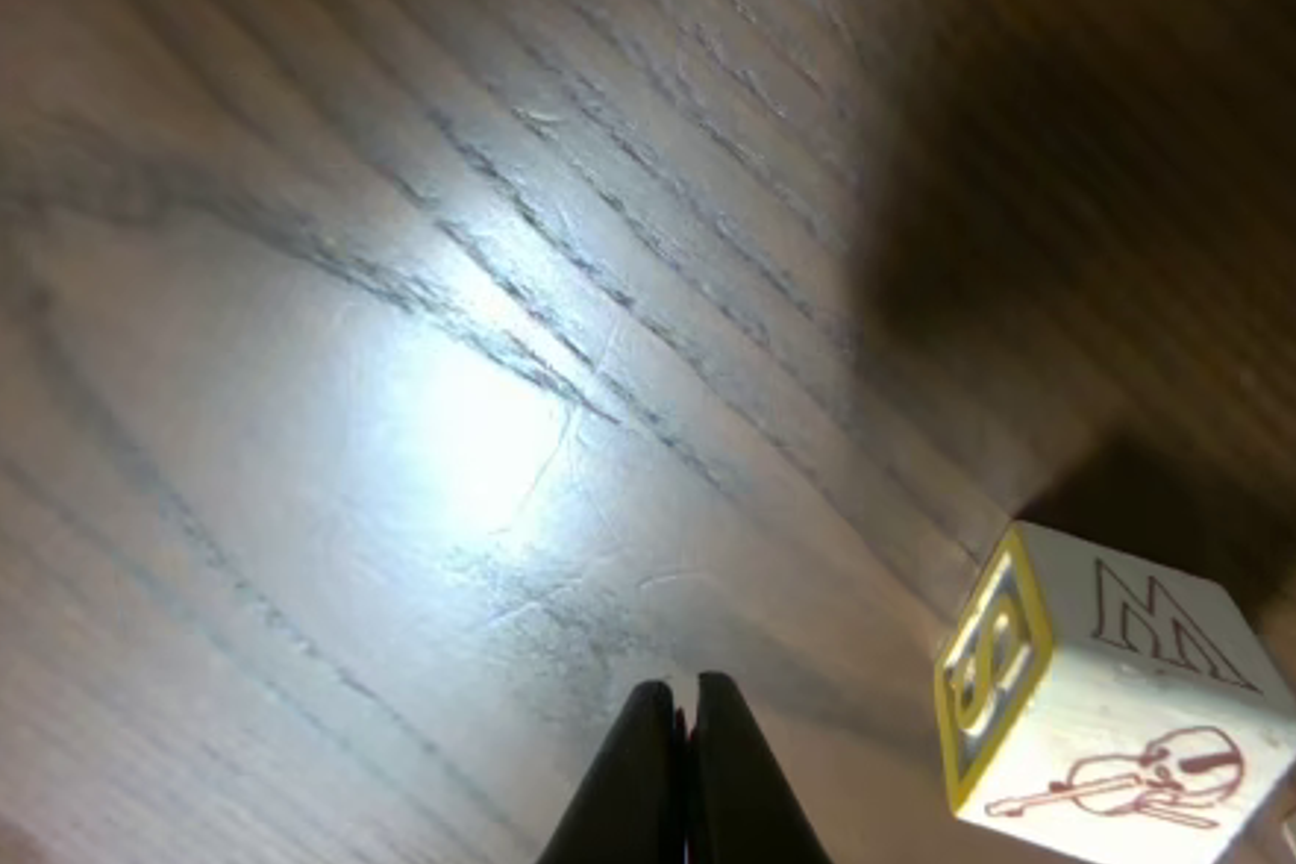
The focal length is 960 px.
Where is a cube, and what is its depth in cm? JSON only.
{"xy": [1124, 730], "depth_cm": 10.9}
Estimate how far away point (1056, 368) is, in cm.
12.4
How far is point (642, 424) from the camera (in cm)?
13.6
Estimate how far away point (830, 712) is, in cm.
15.3
